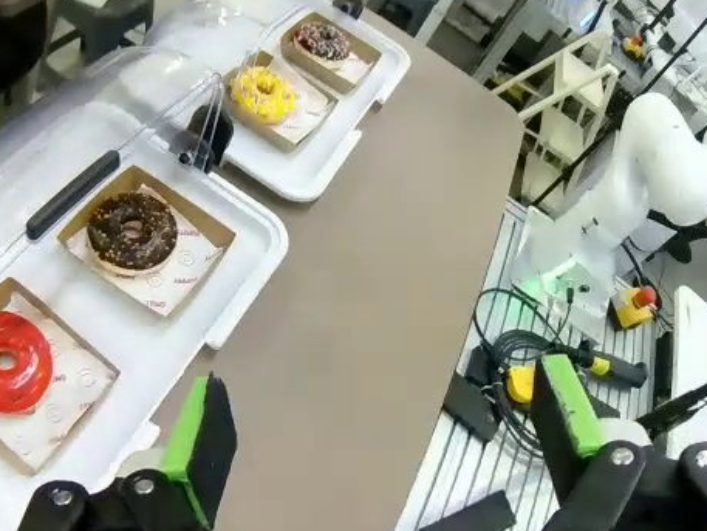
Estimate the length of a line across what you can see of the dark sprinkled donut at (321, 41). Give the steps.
True span: about 9.3 cm
Edge pixels: (299, 25), (347, 56)
Span in the image = sqrt((347 - 299)^2 + (56 - 25)^2) = 57 px
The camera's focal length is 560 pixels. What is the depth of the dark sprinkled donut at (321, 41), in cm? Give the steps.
Distance from the camera = focal length * true span / span in the image = 560 * 9.3 / 57 = 91.4 cm
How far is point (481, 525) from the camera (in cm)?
66.5
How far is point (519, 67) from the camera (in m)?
2.798
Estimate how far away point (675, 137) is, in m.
0.757
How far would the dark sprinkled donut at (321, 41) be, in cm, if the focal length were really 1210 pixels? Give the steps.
Distance from the camera = focal length * true span / span in the image = 1210 * 9.3 / 57 = 197.4 cm
